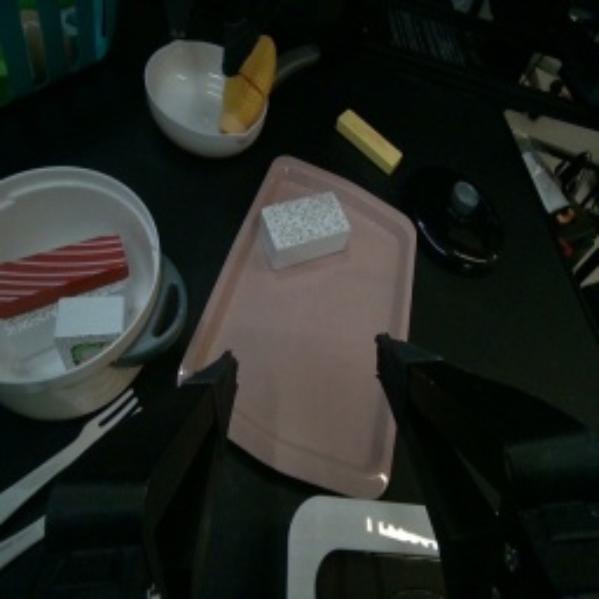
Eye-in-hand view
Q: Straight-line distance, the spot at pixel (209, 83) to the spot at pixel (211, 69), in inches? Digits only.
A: 0.5
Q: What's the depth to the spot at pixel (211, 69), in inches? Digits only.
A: 15.2
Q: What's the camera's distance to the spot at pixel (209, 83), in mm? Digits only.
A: 385
